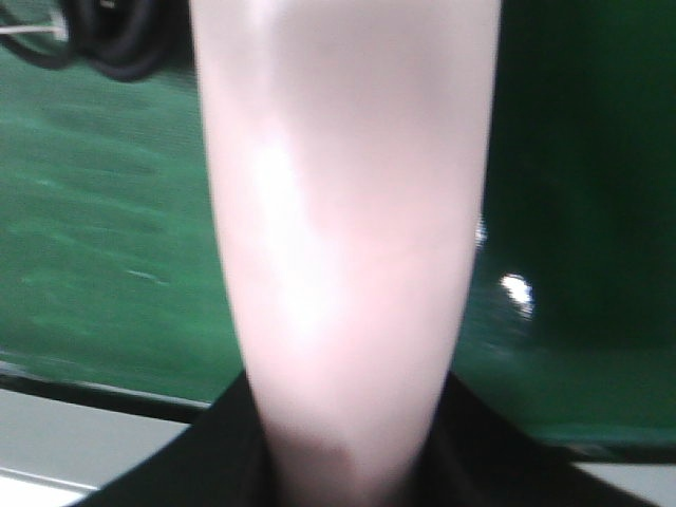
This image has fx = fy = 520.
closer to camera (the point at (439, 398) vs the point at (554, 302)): The point at (439, 398)
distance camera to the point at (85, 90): 15.0 cm
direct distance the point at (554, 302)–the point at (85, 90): 15.1 cm
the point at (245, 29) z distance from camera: 6.6 cm
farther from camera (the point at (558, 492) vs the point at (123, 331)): The point at (123, 331)
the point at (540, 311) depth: 16.2 cm
